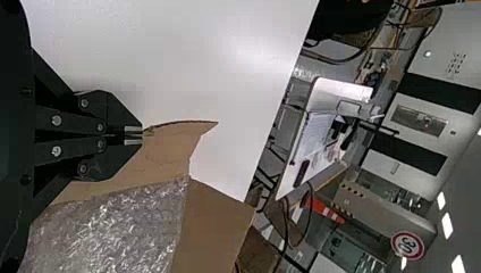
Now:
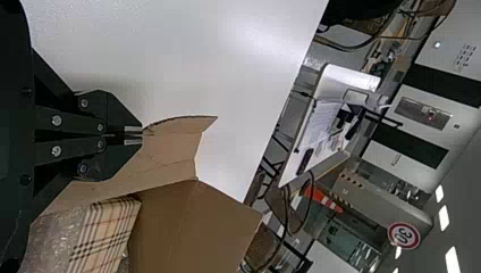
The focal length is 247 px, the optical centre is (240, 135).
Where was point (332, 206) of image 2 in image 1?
[334, 217]
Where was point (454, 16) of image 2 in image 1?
[441, 26]
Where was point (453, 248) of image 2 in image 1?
[458, 257]
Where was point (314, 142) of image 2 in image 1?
[310, 154]
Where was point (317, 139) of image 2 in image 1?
[312, 150]
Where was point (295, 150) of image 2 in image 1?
[291, 162]
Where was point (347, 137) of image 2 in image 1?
[343, 147]
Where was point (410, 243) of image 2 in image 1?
[414, 253]
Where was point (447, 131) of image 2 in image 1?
[444, 137]
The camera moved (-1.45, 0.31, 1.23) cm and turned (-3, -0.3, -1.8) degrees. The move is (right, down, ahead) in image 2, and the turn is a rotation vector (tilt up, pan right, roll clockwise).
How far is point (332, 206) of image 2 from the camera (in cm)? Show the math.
Match in image 1: (334, 217)
Lens distortion: small
Corrected for the turn = (334, 217) rotated by (3, 0.3, 1.8) degrees = (332, 206)
Shift in x = 332 - 332 = 0 px, too small to triangulate
Estimated depth ≈ 460.5 cm
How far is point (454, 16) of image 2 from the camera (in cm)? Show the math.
Match in image 1: (441, 26)
Lens distortion: small
Corrected for the turn = (441, 26) rotated by (3, 0.3, 1.8) degrees = (452, 16)
Shift in x = 452 - 454 = -2 px, too small to triangulate
Estimated depth ≈ 700.6 cm
